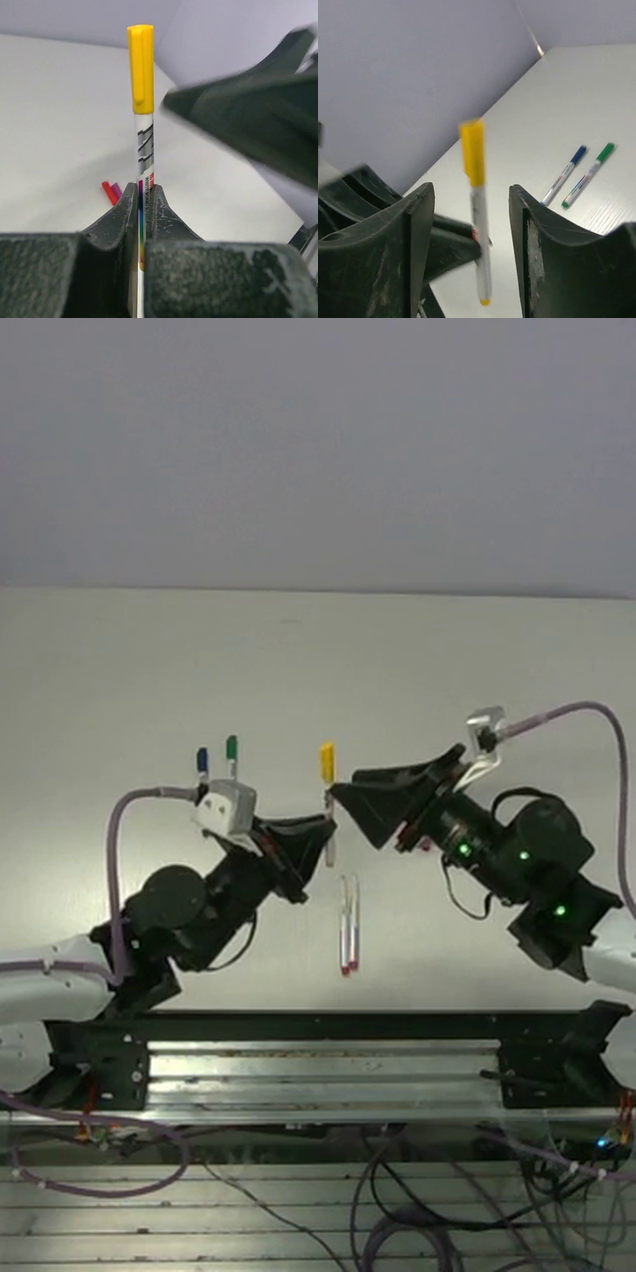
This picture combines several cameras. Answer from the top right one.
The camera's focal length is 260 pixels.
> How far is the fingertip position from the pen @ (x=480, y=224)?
3.5 centimetres
